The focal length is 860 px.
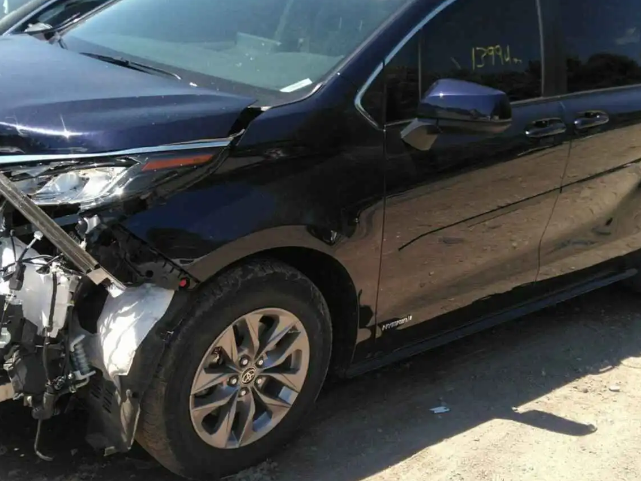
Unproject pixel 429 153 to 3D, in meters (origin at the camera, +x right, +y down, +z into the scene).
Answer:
(0.44, -0.35, 3.55)

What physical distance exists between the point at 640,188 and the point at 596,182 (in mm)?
541

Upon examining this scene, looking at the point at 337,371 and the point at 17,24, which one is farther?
the point at 17,24

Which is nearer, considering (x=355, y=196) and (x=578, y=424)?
(x=355, y=196)

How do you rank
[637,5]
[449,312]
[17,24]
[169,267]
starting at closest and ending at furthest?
[169,267]
[449,312]
[637,5]
[17,24]

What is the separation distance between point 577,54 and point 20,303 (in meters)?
2.96

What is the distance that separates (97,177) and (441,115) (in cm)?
139

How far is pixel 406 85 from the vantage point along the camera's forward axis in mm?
3472

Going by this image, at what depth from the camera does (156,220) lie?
2.71 meters

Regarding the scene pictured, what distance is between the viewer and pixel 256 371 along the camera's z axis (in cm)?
314

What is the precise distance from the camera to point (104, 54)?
3701 mm

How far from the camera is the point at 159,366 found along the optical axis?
282 cm

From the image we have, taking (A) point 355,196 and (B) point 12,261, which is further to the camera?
(A) point 355,196

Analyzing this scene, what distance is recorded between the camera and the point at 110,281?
271 centimetres

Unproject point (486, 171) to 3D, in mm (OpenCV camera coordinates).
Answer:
(722, -302, 3812)

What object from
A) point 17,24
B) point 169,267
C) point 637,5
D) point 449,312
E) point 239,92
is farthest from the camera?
point 17,24

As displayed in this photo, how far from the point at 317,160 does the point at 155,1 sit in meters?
1.55

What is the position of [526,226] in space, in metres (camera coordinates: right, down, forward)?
(0.98, -0.07, 4.15)

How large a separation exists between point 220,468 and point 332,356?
68cm

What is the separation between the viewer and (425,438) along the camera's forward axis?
12.4 feet

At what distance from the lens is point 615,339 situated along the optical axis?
512cm

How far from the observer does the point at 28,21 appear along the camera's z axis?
6097 mm

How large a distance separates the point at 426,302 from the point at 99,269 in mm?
1626
